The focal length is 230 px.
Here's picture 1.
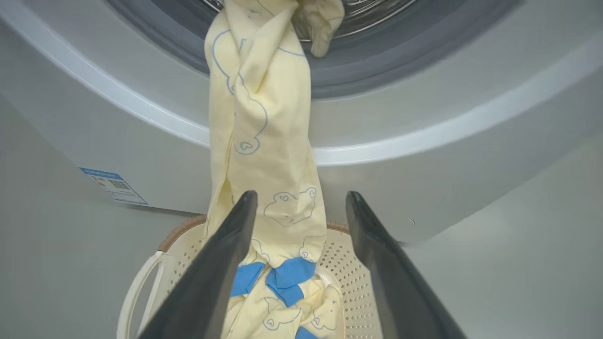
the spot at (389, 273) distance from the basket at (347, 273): 33.4 cm.
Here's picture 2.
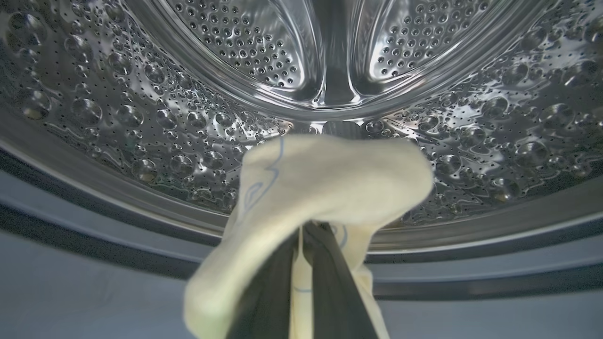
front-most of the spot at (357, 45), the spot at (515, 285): The spot at (515, 285).
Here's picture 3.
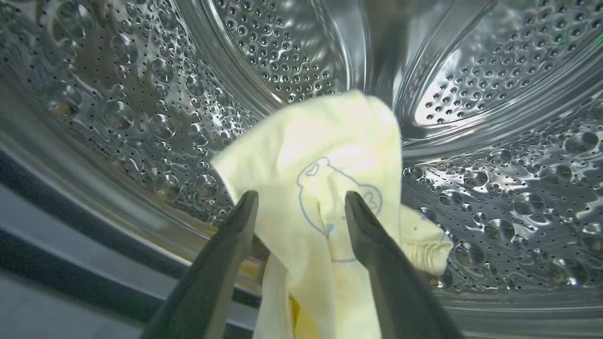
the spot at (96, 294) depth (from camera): 8.9 cm.
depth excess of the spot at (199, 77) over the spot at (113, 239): 18.7 cm.
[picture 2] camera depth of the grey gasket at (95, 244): 12.0 cm.
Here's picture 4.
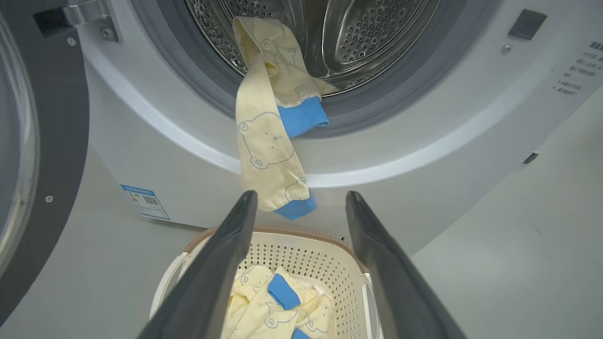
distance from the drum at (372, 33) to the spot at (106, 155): 58.7 cm.
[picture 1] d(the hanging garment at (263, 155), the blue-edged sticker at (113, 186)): 31.4 cm.
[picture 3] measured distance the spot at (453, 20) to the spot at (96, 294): 36.0 cm.
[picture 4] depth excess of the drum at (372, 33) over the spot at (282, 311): 15.9 cm.
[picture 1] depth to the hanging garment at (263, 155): 21.1 cm.
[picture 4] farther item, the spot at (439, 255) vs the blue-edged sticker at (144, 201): The spot at (439, 255).
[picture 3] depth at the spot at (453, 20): 24.3 cm.
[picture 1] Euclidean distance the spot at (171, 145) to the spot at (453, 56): 28.7 cm.
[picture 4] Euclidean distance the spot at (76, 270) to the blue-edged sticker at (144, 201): 19.5 cm.
